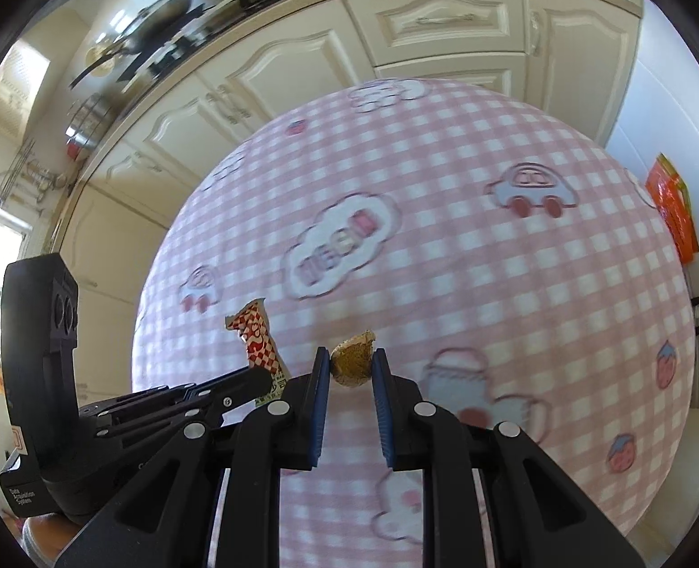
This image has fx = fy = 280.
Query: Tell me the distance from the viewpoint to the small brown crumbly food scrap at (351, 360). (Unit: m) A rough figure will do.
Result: Around 0.12m.
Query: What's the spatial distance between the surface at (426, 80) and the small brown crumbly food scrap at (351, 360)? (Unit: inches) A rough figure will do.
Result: Close to 11in.
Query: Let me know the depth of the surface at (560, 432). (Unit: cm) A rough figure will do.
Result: Close to 11cm.
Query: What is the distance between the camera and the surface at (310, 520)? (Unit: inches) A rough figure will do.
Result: Approximately 6in.
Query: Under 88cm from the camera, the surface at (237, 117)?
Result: yes
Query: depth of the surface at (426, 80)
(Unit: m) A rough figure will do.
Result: It's about 0.22m away.
